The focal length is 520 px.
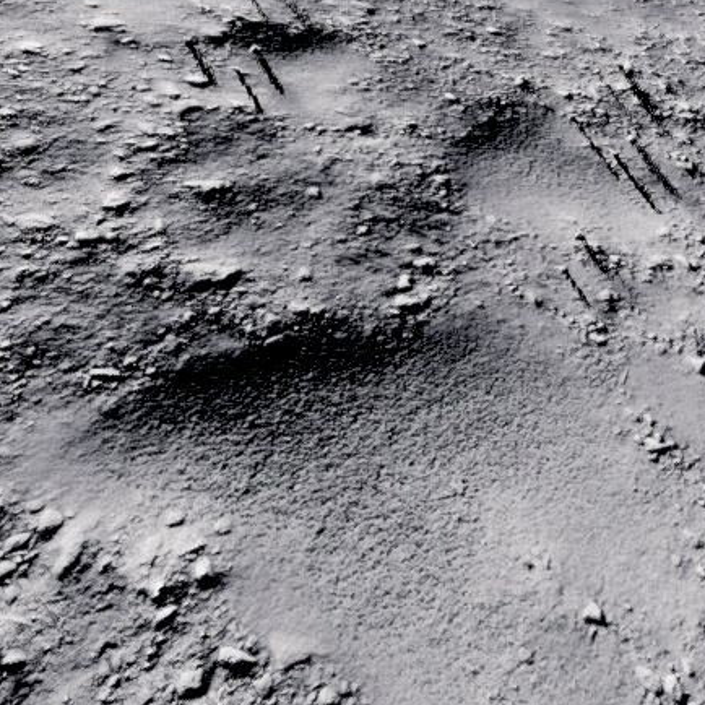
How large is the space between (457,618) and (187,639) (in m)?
0.57

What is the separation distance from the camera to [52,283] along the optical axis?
4.73 feet

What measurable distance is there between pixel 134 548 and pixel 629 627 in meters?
1.12

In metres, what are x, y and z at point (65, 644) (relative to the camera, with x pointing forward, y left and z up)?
(0.95, 0.55, -0.56)

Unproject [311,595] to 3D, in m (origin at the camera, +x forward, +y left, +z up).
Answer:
(1.09, 0.09, -0.52)

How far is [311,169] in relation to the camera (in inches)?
79.2

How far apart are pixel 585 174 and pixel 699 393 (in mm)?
1172

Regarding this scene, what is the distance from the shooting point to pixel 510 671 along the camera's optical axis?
3.55 ft

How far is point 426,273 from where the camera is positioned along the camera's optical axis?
1.79m

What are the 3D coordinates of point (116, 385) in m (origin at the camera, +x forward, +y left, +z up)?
(1.29, 0.60, -0.09)

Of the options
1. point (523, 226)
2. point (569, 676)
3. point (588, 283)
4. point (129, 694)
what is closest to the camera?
point (129, 694)

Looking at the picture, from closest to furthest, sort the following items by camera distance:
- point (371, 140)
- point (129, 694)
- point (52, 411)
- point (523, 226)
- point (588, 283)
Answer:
point (129, 694) < point (52, 411) < point (588, 283) < point (523, 226) < point (371, 140)

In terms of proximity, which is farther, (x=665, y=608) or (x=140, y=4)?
(x=140, y=4)

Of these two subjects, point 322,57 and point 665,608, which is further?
point 322,57

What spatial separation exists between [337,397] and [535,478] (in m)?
0.57

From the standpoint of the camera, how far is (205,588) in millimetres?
1053

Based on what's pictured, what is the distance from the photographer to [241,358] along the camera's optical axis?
142 cm

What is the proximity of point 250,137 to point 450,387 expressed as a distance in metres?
1.29

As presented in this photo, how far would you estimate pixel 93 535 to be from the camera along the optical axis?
1.07 m

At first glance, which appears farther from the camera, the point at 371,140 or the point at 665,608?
the point at 371,140

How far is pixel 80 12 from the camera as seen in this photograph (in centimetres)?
231

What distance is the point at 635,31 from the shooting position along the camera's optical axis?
3741 mm

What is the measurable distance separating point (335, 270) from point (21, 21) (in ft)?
5.90
